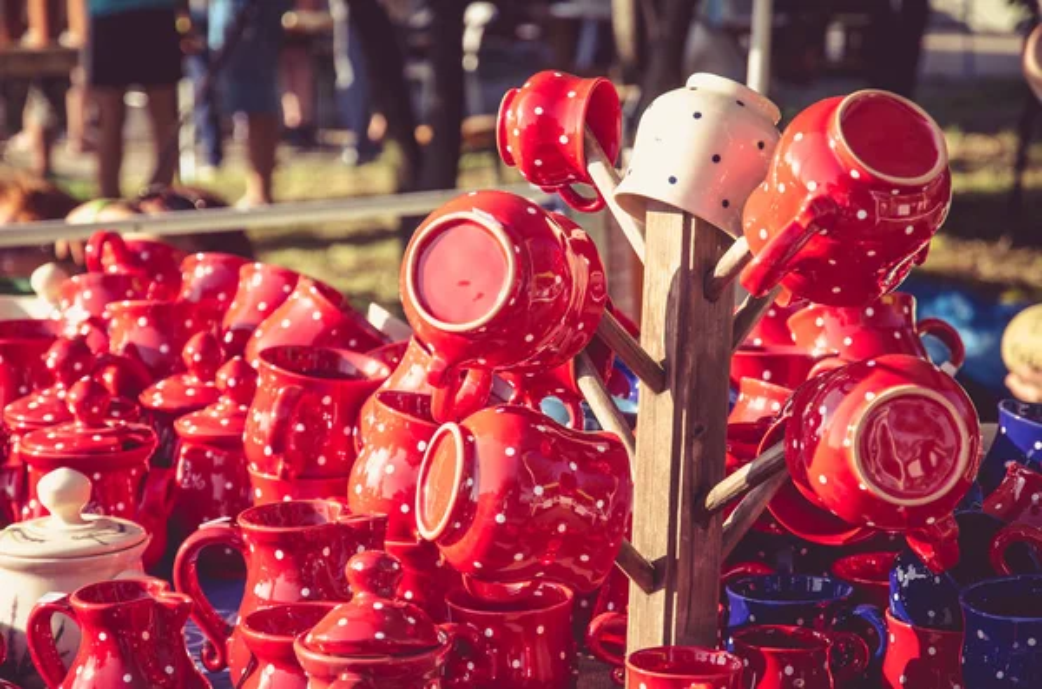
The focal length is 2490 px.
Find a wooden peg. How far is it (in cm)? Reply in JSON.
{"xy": [608, 191], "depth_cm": 136.7}
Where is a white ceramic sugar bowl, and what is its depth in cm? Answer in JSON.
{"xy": [702, 151], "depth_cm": 129.1}
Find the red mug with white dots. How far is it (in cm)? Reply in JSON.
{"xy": [848, 200], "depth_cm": 119.5}
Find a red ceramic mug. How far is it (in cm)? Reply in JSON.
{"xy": [501, 295], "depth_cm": 120.8}
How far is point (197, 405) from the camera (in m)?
1.706
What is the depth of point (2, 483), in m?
1.648
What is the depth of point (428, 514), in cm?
125.5
